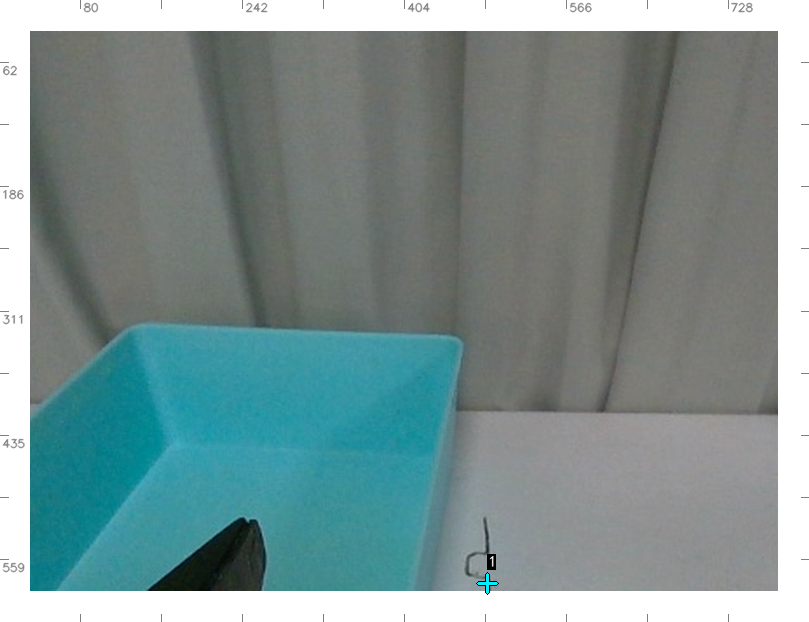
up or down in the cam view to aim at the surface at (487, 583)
down
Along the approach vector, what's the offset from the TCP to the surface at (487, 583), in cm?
23.2
